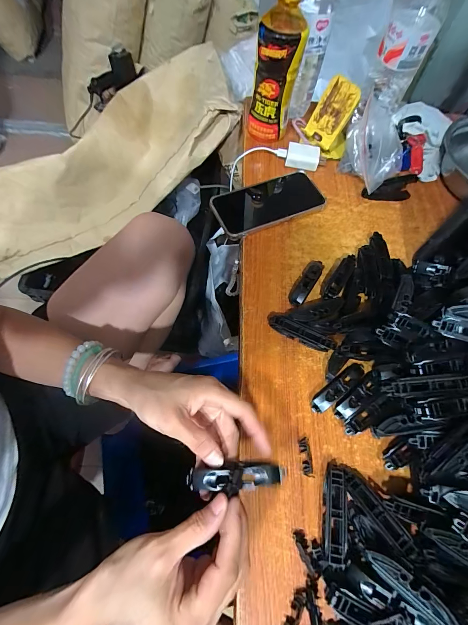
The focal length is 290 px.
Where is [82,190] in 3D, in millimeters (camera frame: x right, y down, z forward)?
(-365, -293, 705)

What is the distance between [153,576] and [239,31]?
141.3 centimetres

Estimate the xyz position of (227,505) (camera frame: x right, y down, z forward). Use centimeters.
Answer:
(-0.5, 14.0, 21.2)

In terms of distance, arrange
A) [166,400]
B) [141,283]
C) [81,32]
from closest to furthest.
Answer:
[166,400]
[141,283]
[81,32]

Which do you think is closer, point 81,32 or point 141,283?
point 141,283

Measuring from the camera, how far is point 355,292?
388 millimetres

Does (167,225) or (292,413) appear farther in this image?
(167,225)

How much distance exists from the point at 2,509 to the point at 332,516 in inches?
13.24

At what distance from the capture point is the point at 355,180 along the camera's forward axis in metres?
0.490

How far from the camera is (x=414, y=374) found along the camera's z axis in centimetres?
30.5

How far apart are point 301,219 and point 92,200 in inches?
21.06

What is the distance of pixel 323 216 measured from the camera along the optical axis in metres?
0.455

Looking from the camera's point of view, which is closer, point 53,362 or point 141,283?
point 53,362

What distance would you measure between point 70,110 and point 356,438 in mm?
1445

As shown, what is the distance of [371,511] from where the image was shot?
275mm

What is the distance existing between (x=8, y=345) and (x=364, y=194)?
1.721ft

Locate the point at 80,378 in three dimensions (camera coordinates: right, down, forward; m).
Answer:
(-0.149, 0.064, 0.285)

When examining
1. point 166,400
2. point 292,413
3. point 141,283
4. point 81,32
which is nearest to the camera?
point 166,400

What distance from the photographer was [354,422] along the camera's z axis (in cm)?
30.9

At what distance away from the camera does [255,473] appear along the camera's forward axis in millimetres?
232

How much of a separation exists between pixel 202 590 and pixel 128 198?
74.3 cm

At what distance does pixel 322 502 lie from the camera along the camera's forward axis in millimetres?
289

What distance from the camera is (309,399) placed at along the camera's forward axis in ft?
1.094
